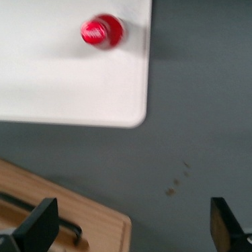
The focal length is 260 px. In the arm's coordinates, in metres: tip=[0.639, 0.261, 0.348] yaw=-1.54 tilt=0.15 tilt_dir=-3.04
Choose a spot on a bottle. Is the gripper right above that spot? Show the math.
Bottle: pixel (102, 32)
Going straight down, the gripper lands at: (141, 90)
Offset right in the image ≈ -0.039 m
Offset up in the image ≈ 0.103 m
Image right, in the arm's axes = (cos(yaw), sin(yaw)) = (cos(-1.54), sin(-1.54)) = (0.031, -1.000)
Image up, in the arm's axes = (-sin(yaw), cos(yaw)) = (1.000, 0.031)
Move = offset right × image right + offset up × image up = -0.039 × (0.031, -1.000) + 0.103 × (1.000, 0.031) = (0.102, 0.042) m
New position = tip + move = (0.639, 0.261) + (0.102, 0.042) = (0.741, 0.303) m
Length of the move = √(0.102² + 0.042²) = 0.110 m
Lined up (within 0.02 m)? 0.110 ≥ 0.02, so no
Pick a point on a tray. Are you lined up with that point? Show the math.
Tray: pixel (17, 66)
Going straight down, the gripper lands at: (141, 90)
Offset right in the image ≈ -0.233 m
Offset up in the image ≈ 0.050 m
Image right, in the arm's axes = (cos(yaw), sin(yaw)) = (cos(-1.54), sin(-1.54)) = (0.031, -1.000)
Image up, in the arm's axes = (-sin(yaw), cos(yaw)) = (1.000, 0.031)
Move = offset right × image right + offset up × image up = -0.233 × (0.031, -1.000) + 0.050 × (1.000, 0.031) = (0.043, 0.235) m
New position = tip + move = (0.639, 0.261) + (0.043, 0.235) = (0.682, 0.496) m
Length of the move = √(0.043² + 0.235²) = 0.239 m
Lined up (within 0.02 m)? 0.239 ≥ 0.02, so no
